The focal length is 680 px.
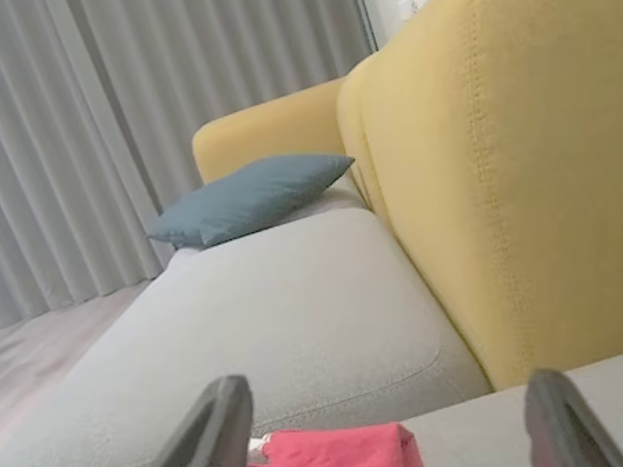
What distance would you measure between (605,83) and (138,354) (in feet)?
2.10

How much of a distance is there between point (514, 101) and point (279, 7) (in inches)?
133.99

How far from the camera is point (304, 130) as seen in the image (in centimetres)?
291.8

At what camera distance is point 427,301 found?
2.710 ft

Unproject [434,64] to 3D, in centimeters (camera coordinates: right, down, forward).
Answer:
(10.5, -14.1, 59.7)

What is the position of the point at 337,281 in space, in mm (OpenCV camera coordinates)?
(38, 69, 980)

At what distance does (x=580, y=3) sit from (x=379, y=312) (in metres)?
0.40

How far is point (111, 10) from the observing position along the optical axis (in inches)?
148.72

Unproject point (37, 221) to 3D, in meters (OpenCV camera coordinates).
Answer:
(-1.478, -0.047, 3.910)

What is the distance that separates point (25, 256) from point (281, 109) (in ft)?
6.09

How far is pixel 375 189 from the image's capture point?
1753mm

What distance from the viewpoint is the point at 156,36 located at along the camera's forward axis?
3.79m

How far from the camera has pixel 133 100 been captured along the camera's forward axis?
12.599 feet

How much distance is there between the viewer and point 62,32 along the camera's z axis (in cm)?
378.4

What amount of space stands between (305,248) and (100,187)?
2.84m

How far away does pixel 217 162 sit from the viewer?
3.01m

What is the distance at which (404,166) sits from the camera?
3.048ft
